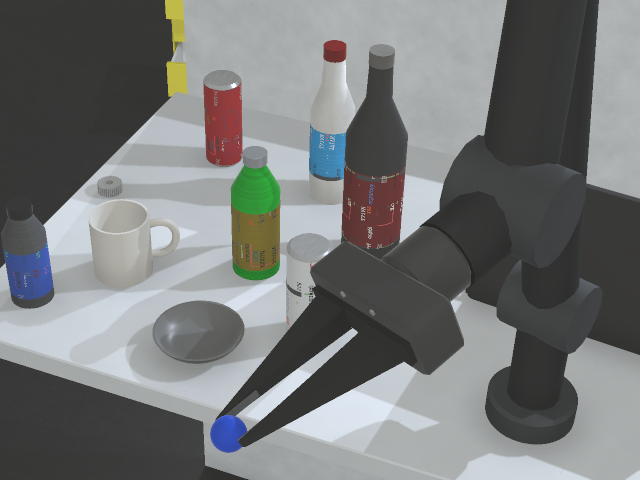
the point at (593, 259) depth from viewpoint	137 centimeters
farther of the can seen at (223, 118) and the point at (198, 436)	the point at (198, 436)
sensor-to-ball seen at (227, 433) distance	80 centimeters
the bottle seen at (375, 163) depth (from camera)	144 centimeters
